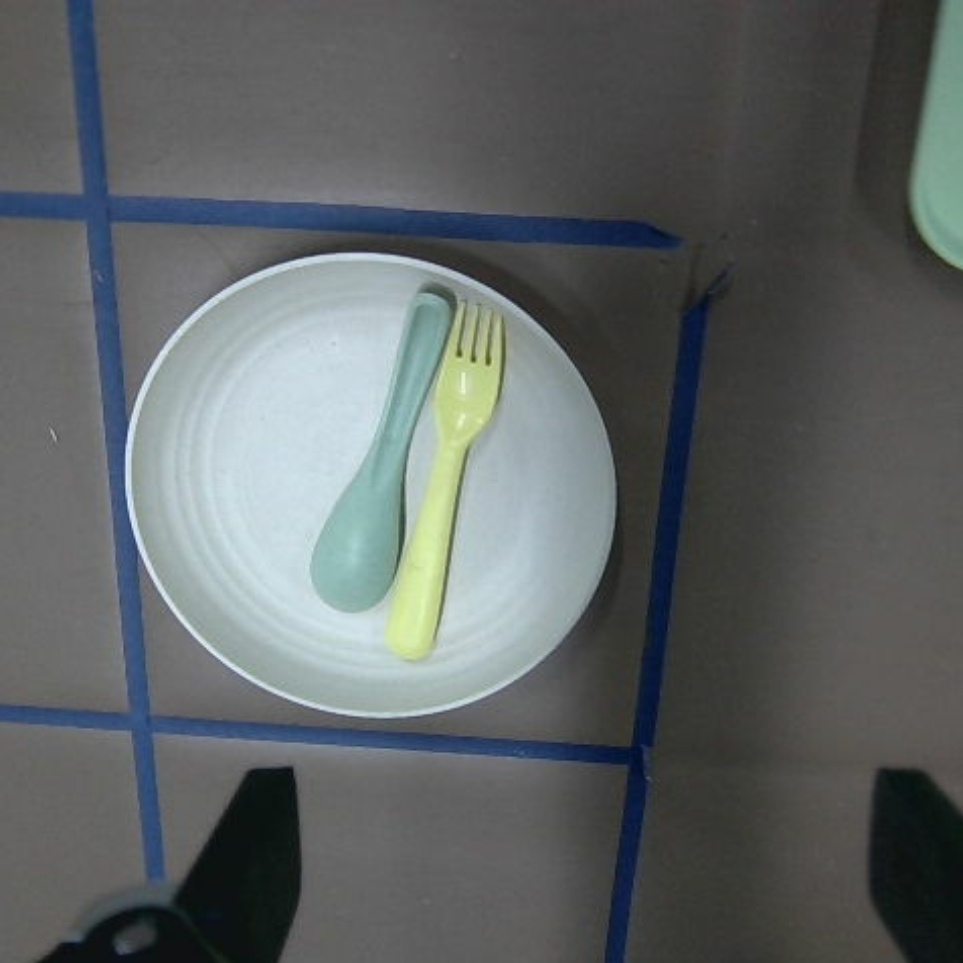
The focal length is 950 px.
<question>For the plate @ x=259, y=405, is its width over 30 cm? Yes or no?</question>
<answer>No.</answer>
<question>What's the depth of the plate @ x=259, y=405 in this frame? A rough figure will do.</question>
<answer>41 cm.</answer>
